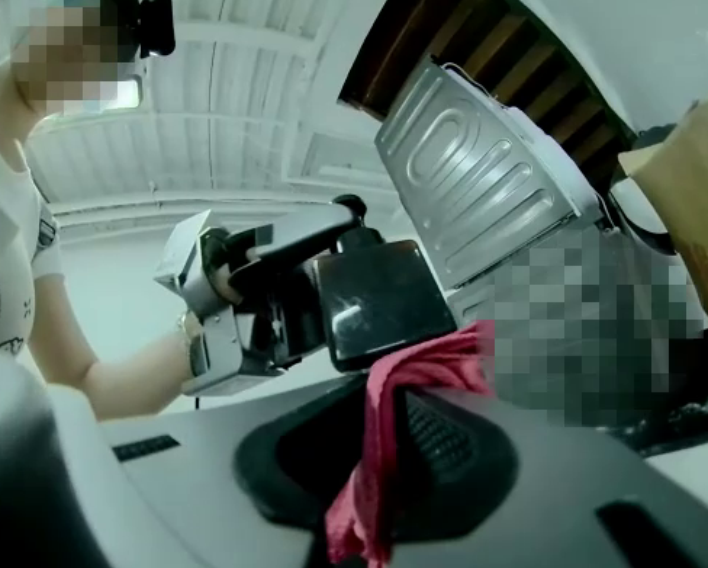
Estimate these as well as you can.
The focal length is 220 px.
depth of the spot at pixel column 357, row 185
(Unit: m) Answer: 2.005
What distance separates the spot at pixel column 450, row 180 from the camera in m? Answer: 0.618
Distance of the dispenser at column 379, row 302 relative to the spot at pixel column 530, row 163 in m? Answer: 0.590
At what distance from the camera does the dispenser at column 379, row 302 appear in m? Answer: 0.112
